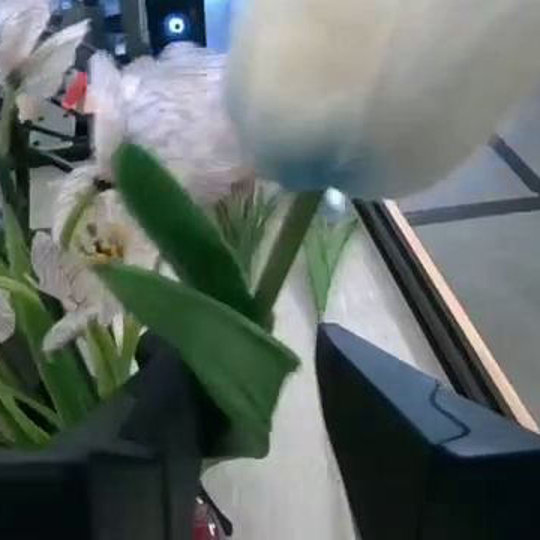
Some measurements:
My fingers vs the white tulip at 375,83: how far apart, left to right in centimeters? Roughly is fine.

From here, 1 centimetre right.

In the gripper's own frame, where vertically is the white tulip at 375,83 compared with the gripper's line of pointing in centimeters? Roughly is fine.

That's 6 centimetres up, gripper frame.

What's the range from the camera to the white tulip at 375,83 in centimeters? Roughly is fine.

I'd estimate 6 centimetres.

